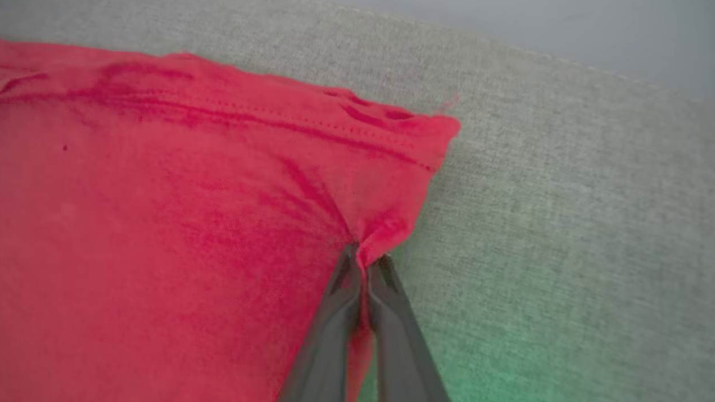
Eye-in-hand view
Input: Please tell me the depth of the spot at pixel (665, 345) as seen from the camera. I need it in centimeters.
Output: 9.6 cm
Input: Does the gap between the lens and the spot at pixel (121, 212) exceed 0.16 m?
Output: no
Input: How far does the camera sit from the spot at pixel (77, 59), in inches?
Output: 6.4 in
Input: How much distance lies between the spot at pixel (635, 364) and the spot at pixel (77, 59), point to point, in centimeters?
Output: 31.2 cm
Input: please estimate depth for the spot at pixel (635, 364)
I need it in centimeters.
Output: 9.3 cm
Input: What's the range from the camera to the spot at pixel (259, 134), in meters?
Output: 0.121 m
